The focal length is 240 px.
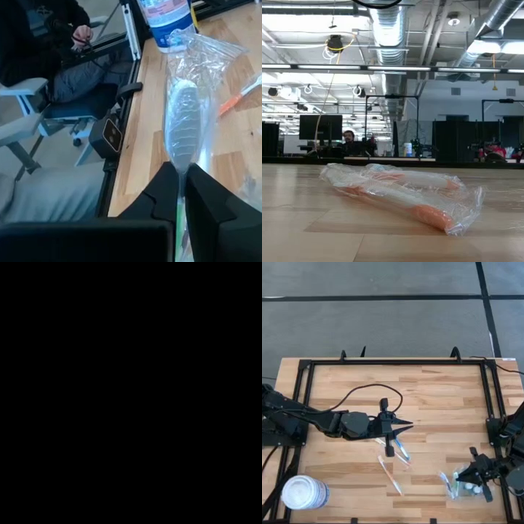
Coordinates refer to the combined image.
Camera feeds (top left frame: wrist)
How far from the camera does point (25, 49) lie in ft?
3.947

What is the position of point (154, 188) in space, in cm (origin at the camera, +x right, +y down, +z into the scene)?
(0.8, 1.8, 7.8)

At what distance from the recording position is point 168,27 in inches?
20.78

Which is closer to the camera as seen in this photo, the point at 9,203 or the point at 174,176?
the point at 174,176

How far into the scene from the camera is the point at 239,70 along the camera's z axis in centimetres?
41.5

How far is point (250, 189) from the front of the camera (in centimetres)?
25.5

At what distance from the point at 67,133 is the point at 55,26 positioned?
1.614 meters

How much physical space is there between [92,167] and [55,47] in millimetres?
385

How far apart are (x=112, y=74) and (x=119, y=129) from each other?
892mm

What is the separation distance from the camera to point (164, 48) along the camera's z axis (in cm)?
57.5

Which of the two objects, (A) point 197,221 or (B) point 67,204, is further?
(B) point 67,204

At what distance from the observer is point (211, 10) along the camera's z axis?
62.4cm

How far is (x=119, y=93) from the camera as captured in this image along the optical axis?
529mm

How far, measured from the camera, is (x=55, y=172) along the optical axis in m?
0.798

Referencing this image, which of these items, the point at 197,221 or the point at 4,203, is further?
the point at 4,203

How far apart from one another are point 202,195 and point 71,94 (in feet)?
4.452

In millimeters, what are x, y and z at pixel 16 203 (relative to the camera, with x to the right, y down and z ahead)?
(-317, 201, 714)

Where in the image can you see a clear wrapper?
(183, 122)
